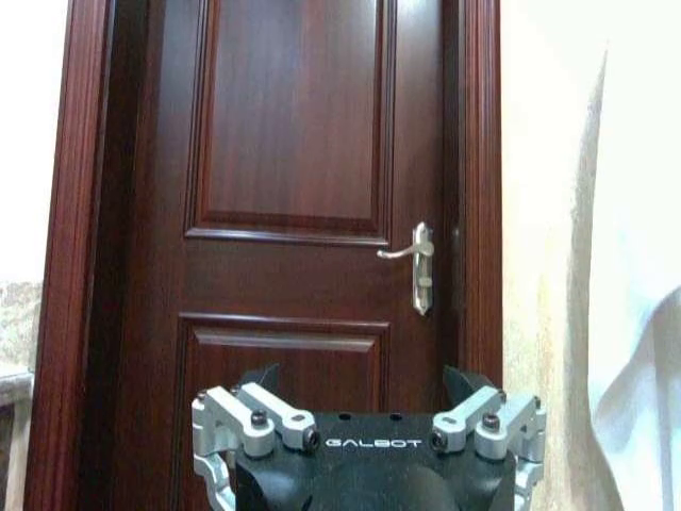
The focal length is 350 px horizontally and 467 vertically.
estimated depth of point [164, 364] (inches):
28.4
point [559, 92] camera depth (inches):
27.1
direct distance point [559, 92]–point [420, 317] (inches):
17.0
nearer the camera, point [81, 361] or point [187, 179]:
point [81, 361]
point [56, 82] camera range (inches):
26.8
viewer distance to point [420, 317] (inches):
29.4
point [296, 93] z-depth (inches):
30.9
